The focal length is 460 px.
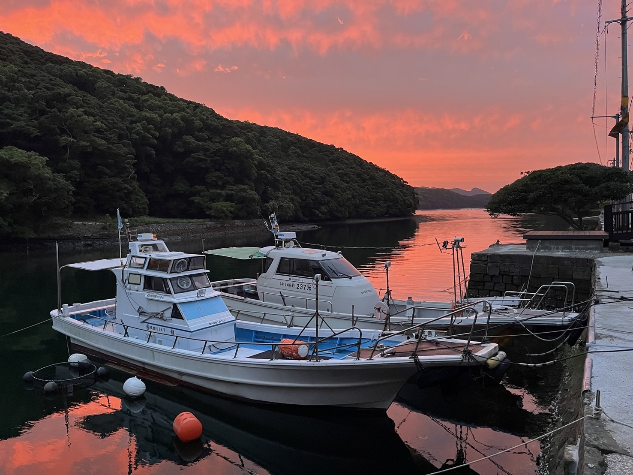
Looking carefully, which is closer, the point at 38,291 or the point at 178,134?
the point at 38,291

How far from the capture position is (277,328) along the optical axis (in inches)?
480

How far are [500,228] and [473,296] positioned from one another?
57666 mm

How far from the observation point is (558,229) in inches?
2425

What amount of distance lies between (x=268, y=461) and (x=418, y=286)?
18906 millimetres

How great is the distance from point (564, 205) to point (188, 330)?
1000 inches

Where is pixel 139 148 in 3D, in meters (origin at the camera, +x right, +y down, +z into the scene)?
(-24.43, -12.19, 62.88)

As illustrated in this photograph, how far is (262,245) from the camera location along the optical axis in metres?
45.4

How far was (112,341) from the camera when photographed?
12.1m

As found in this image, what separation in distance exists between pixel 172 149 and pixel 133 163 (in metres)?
9.99

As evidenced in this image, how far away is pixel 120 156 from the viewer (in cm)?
5472

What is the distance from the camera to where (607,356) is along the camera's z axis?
7.28 metres

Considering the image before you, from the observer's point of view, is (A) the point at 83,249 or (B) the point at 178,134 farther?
(B) the point at 178,134

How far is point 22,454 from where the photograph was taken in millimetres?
8648

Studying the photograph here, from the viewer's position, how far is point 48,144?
50156 mm

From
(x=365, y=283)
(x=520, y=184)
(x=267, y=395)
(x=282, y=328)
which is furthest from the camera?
(x=520, y=184)

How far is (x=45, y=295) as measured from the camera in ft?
75.3

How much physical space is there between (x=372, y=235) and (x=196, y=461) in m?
54.1

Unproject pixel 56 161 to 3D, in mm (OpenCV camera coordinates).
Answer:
(-28543, -8300, 50094)

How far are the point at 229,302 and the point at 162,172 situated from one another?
5799cm

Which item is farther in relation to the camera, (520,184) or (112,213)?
(112,213)

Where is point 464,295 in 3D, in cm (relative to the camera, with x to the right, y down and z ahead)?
(674, 263, 2080)

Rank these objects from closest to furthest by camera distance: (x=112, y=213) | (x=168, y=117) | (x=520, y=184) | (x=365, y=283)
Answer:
(x=365, y=283) → (x=520, y=184) → (x=112, y=213) → (x=168, y=117)
